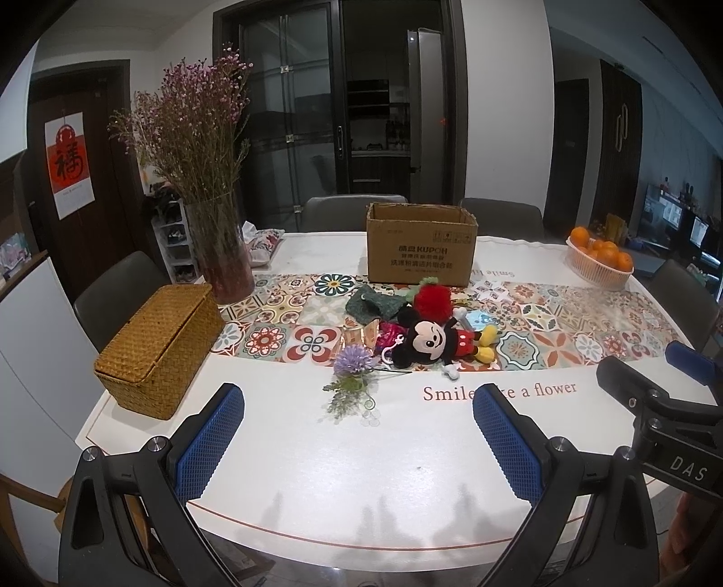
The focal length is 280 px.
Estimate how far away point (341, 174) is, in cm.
164.0
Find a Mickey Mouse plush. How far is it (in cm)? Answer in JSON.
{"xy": [436, 343], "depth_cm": 41.1}
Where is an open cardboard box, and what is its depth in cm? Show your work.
Position in the image: (420, 244)
Endpoints: (366, 241), (475, 248)
Size in pixels = sqrt((475 - 366)**2 + (248 - 241)**2) = 109 px
Actual size ~ 23.4 cm
Distance from the camera = focal length * actual size / size in pixels = 280 * 23.4 / 109 = 60.1 cm
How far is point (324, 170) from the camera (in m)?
1.669
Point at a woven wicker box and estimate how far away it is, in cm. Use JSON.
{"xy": [158, 343], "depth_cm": 35.1}
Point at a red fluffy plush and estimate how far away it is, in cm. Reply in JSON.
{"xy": [433, 300], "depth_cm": 48.8}
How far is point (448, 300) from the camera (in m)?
0.490
